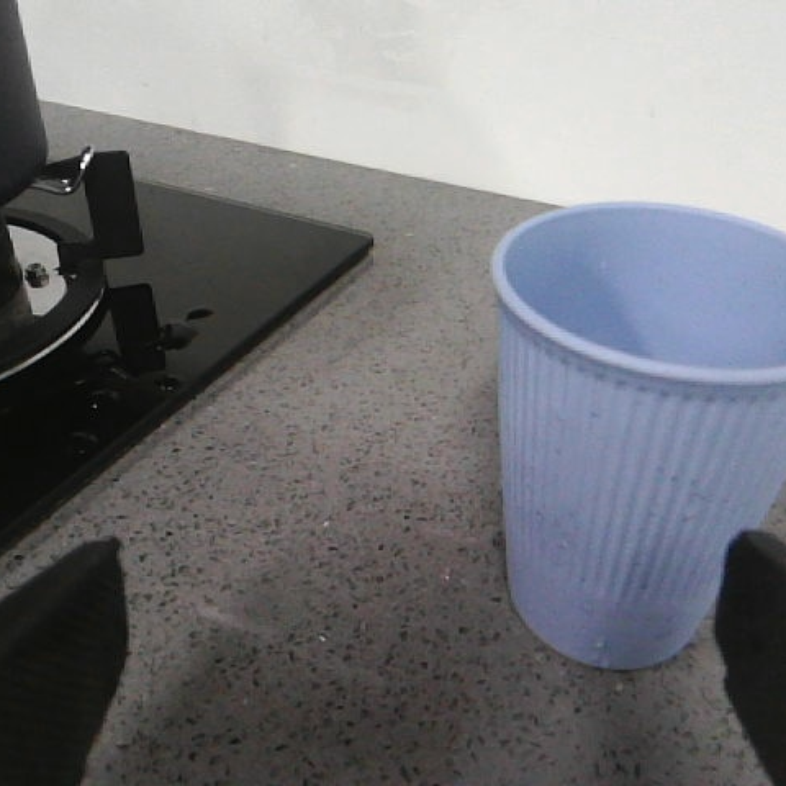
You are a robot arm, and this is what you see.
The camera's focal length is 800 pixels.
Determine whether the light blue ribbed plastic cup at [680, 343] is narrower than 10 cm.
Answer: Yes
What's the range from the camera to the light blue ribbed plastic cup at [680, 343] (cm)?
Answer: About 22.3 cm.
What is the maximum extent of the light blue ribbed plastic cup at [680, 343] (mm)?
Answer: I'd guess 117 mm.
